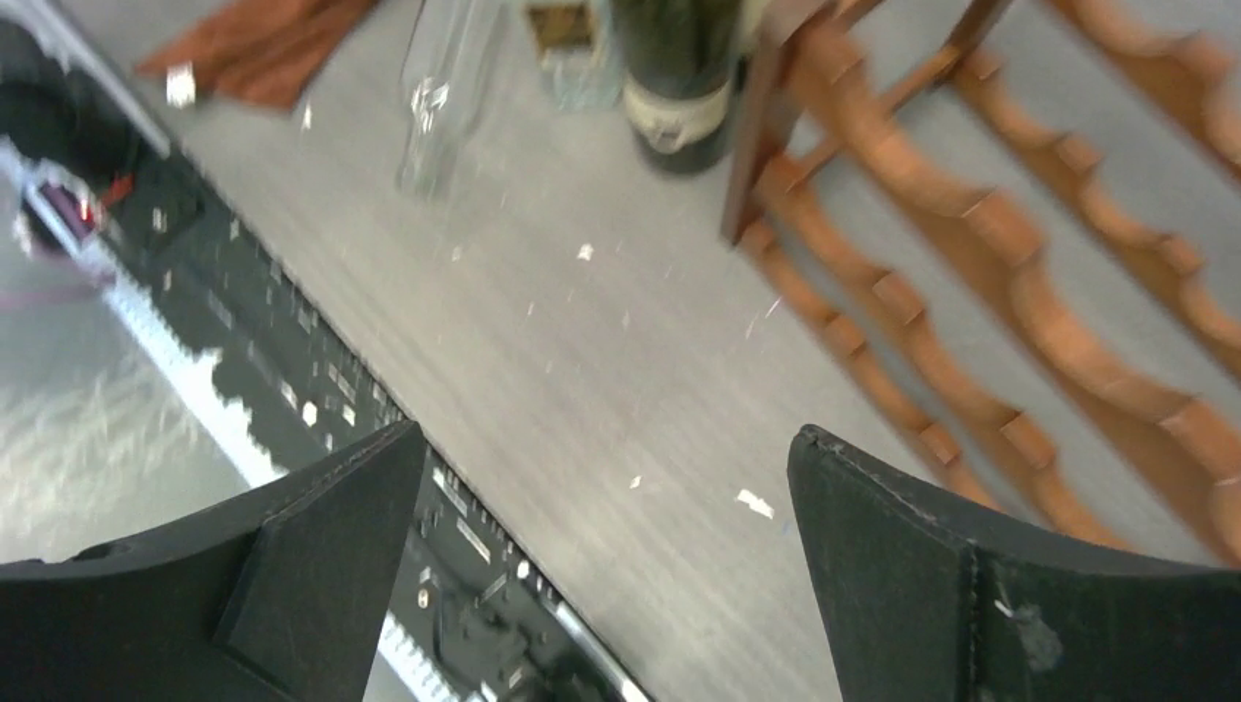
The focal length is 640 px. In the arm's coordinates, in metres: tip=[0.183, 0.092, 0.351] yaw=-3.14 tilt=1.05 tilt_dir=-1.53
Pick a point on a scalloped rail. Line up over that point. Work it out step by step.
Scalloped rail: pixel (1170, 435)
Where the gripper would land: (639, 461)
Gap right in the image ≈ 0.187 m
Gap up in the image ≈ 0.003 m
Image right, in the arm's axes = (cos(yaw), sin(yaw)) = (cos(-3.14), sin(-3.14)) = (-1.000, -0.002)
Image up, in the arm's axes = (-sin(yaw), cos(yaw)) = (0.002, -1.000)
Move = gap right * image right + gap up * image up = 0.187 * (-1.000, -0.002) + 0.003 * (0.002, -1.000) = (-0.187, -0.003) m
Goal = tip + move = (0.183, 0.092) + (-0.187, -0.003) = (-0.004, 0.089) m
Length of the move = sqrt((-0.187)^2 + (-0.003)^2) = 0.187 m
Lined up to begin with (within 0.02 m)? 0.187 >= 0.02, so no
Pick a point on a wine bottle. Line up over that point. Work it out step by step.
Wine bottle: pixel (673, 32)
Where the gripper would land: (639, 461)
Gap right in the image ≈ 0.025 m
Gap up in the image ≈ 0.219 m
Image right, in the arm's axes = (cos(yaw), sin(yaw)) = (cos(-3.14), sin(-3.14)) = (-1.000, -0.002)
Image up, in the arm's axes = (-sin(yaw), cos(yaw)) = (0.002, -1.000)
Move = gap right * image right + gap up * image up = 0.025 * (-1.000, -0.002) + 0.219 * (0.002, -1.000) = (-0.025, -0.219) m
Goal = tip + move = (0.183, 0.092) + (-0.025, -0.219) = (0.158, -0.127) m
Length of the move = sqrt((-0.025)^2 + (-0.219)^2) = 0.220 m
Lined up to begin with (within 0.02 m)? 0.220 >= 0.02, so no
